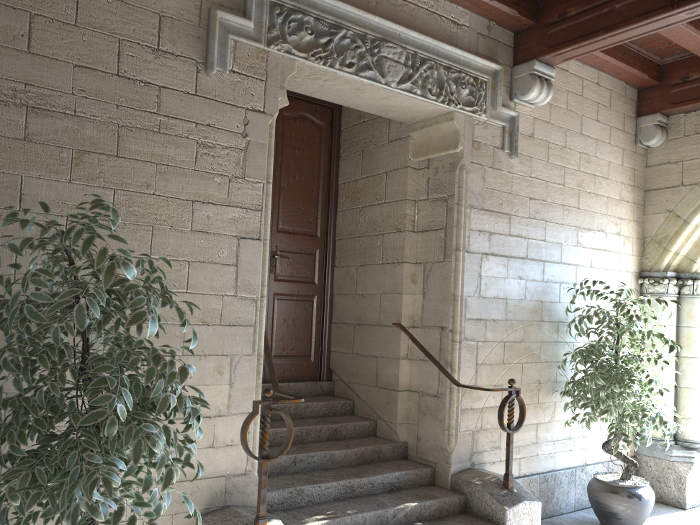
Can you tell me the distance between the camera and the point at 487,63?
3939 mm

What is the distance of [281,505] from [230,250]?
1.31m

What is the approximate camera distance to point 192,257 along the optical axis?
281cm

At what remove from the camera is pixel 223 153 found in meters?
2.92

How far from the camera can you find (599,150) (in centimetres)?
470

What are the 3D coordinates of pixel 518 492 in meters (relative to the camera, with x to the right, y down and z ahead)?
(0.94, 1.29, 3.53)

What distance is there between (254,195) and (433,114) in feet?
4.69

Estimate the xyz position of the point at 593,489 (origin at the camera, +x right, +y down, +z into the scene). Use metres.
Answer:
(1.56, 1.45, 4.03)

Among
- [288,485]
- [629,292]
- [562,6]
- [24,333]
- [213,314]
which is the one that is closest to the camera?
[24,333]

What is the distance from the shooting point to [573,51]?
3.86 meters

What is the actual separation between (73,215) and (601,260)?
385 centimetres

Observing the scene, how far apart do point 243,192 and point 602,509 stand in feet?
9.79

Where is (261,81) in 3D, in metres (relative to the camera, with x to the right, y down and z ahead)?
(-0.42, -0.86, 3.05)

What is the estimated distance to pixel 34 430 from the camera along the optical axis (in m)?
2.10

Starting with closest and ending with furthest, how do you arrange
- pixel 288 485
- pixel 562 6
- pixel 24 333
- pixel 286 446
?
1. pixel 24 333
2. pixel 286 446
3. pixel 288 485
4. pixel 562 6

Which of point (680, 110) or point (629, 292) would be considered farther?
point (680, 110)

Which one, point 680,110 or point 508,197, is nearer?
point 508,197

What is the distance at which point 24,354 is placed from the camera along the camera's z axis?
173cm

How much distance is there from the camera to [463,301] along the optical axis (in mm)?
3812

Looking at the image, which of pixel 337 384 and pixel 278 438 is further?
pixel 337 384

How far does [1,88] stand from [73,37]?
0.35m

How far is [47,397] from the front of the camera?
5.99 ft

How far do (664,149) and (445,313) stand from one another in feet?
8.08
